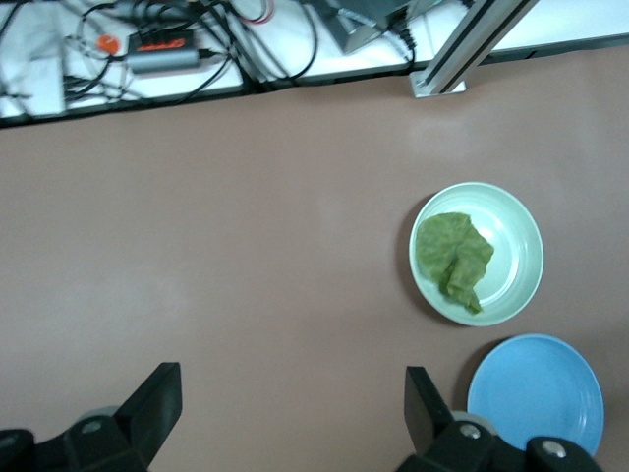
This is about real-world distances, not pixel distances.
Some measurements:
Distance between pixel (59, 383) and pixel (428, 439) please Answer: About 50.9 cm
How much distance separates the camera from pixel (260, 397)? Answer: About 49.2 cm
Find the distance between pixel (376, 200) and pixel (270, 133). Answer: About 17.7 cm
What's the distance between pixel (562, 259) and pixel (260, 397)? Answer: About 48.2 cm
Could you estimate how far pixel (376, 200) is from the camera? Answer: About 54.4 cm
